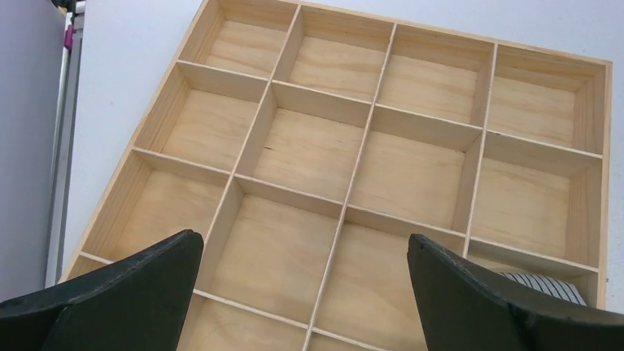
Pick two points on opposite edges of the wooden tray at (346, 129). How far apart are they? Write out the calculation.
True span ≈ 45.7 cm
Edges: (106, 191), (607, 205)
Apparent span = sqrt((607 - 106)^2 + (205 - 191)^2) = 501 px
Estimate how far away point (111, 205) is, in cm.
33.8
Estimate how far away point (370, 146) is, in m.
0.38
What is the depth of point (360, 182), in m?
0.37
